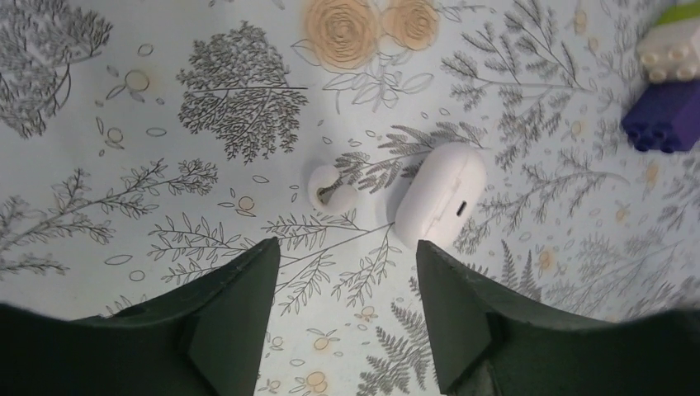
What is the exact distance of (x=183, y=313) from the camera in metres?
0.069

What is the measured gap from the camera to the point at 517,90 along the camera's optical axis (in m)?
0.220

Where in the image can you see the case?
(440, 194)

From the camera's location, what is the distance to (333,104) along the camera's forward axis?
185mm

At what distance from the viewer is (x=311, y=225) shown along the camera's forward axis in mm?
195

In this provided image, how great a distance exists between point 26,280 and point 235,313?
129 millimetres

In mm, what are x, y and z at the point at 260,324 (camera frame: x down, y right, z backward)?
(42, -31, -120)

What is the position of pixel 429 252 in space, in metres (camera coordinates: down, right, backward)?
(0.018, 0.028, -0.127)

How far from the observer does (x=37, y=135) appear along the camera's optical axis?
0.147m

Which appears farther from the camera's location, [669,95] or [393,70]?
[669,95]

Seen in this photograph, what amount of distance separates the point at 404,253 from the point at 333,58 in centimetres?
11.9

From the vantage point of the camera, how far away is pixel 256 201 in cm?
18.2

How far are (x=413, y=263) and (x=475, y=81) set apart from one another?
116mm

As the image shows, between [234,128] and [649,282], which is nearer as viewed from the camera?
[234,128]

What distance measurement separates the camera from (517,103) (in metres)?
0.223

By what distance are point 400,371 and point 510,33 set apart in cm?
22.5

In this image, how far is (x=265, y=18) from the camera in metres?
0.166

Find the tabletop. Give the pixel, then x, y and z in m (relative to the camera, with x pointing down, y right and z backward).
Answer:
(536, 272), at (0.052, 0.137, -0.261)

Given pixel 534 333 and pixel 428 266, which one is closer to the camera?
pixel 534 333
